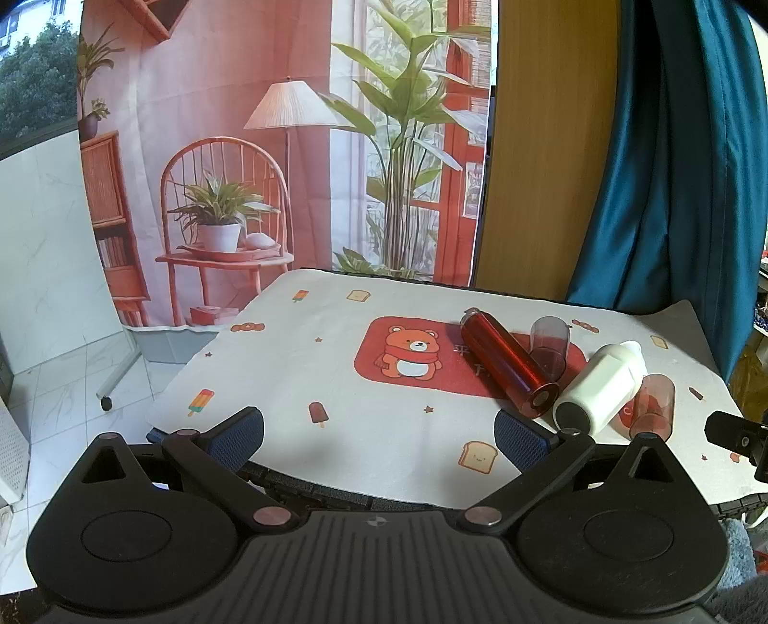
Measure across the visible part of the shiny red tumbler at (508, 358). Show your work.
Real size ~ 5.7 cm
Opposite edges: (490, 375), (522, 346)
Apparent size = sqrt((522 - 490)**2 + (375 - 346)**2) = 43 px
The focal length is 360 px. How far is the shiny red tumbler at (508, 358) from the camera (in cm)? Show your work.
Depth = focal length * real size / apparent size = 360 * 5.7 / 43 = 47.7 cm
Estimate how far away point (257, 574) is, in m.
0.043
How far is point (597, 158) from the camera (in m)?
0.549
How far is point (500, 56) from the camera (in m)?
0.607
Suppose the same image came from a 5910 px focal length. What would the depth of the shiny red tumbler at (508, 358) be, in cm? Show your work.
Depth = focal length * real size / apparent size = 5910 * 5.7 / 43 = 783.4 cm
